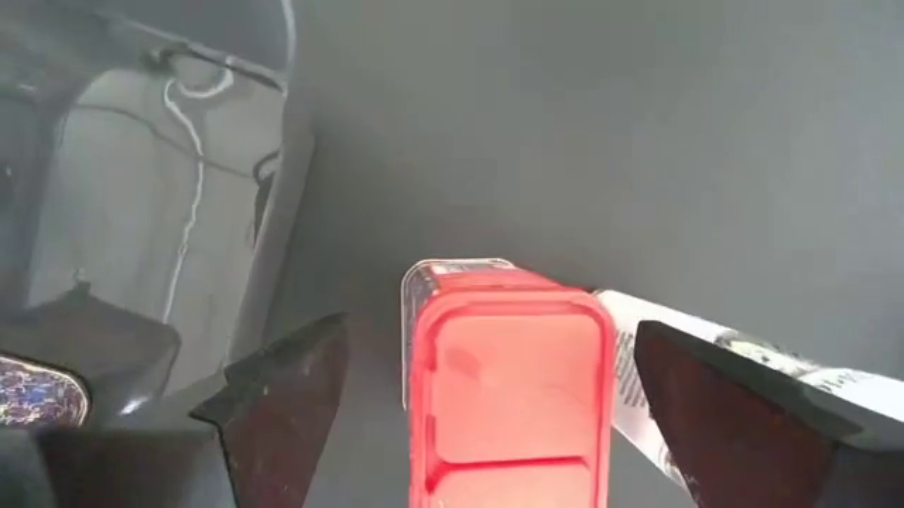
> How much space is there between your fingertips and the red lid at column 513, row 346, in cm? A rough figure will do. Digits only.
1
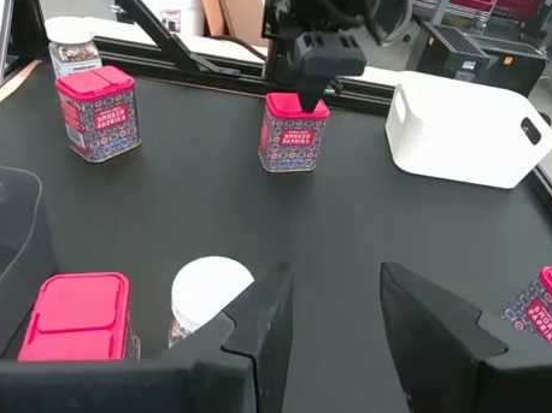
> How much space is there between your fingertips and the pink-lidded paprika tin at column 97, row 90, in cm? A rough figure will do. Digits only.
36
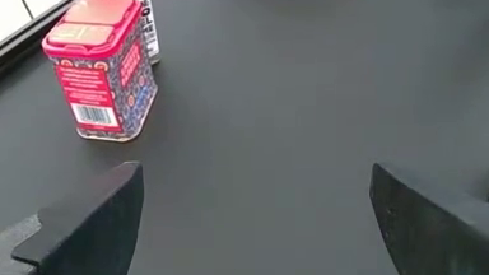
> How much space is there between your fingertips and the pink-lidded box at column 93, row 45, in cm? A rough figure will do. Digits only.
17
